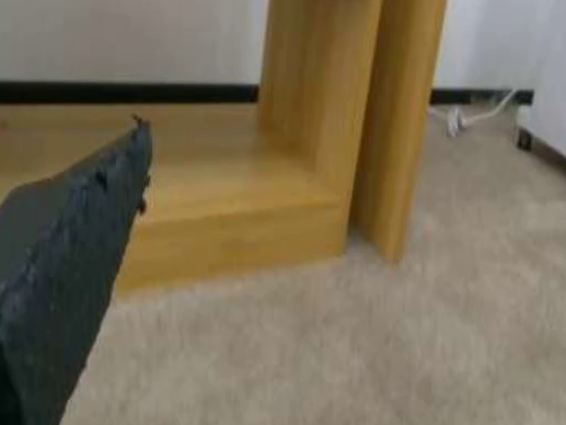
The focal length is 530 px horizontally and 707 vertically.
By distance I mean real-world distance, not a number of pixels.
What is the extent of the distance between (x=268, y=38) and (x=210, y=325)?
545 mm

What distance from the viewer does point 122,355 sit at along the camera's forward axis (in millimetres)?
714

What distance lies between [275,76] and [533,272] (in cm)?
60.1

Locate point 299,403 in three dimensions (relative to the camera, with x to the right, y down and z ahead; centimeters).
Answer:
(2.3, 17.9, 69.4)

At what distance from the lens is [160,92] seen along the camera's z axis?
133.3 centimetres

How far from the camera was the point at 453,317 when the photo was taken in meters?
0.874

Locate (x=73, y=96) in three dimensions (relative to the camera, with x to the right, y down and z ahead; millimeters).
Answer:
(-480, -204, 1259)

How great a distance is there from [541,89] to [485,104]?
0.361m

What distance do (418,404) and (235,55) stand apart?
90.1 centimetres

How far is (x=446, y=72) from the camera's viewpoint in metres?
1.735

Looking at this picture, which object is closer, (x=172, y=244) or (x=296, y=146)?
(x=172, y=244)

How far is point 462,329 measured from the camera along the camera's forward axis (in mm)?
852

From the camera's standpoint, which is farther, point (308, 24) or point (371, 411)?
point (308, 24)

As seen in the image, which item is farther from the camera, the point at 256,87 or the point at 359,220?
the point at 256,87

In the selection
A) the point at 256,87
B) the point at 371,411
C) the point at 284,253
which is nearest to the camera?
the point at 371,411

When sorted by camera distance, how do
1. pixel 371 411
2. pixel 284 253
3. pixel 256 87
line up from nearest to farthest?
pixel 371 411 < pixel 284 253 < pixel 256 87

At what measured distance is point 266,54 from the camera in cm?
115.3

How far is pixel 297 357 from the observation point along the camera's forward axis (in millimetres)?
755

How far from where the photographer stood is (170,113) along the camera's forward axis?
1.088m

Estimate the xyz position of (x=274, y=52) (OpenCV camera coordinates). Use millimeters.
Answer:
(-17, -257, 1117)

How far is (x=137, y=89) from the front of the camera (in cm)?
131.1

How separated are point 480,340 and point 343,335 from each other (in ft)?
0.740

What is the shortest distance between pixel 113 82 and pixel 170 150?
1.353ft
